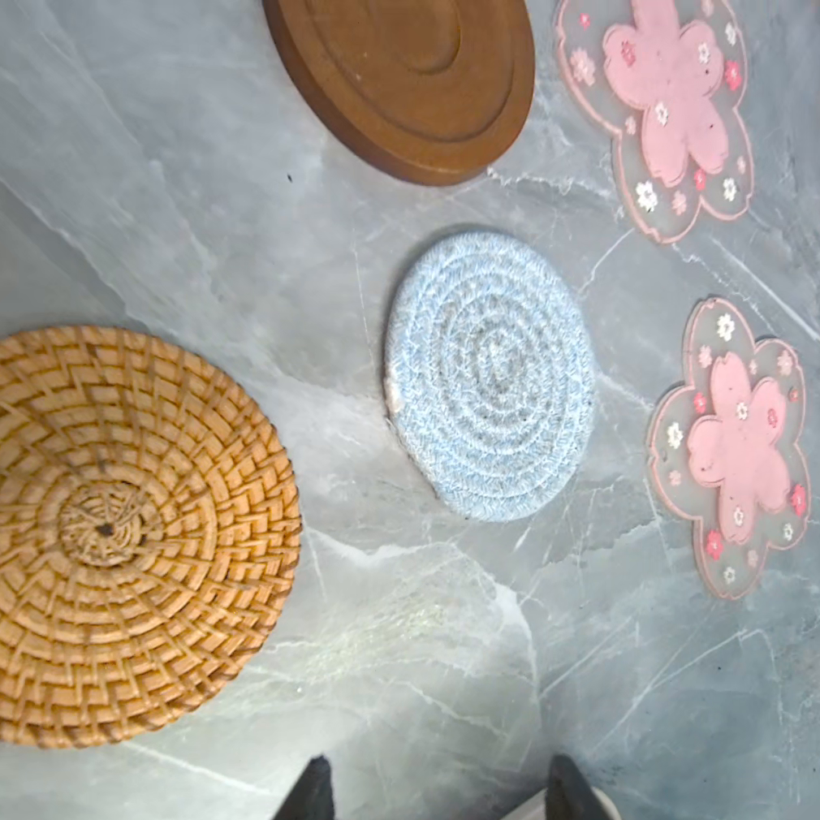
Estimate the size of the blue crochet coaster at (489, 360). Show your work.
Actual size ~ 10.9 cm
Edges: (480, 518), (501, 233)
Apparent size = sqrt((501 - 480)**2 + (518 - 233)**2) = 286 px
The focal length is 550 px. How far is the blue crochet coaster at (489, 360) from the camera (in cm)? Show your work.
Distance from the camera = focal length * actual size / apparent size = 550 * 10.9 / 286 = 21.0 cm
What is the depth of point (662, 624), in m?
0.279
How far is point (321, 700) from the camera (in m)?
0.188
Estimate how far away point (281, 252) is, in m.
0.182
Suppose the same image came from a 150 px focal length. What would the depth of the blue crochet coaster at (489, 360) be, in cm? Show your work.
Distance from the camera = focal length * actual size / apparent size = 150 * 10.9 / 286 = 5.7 cm
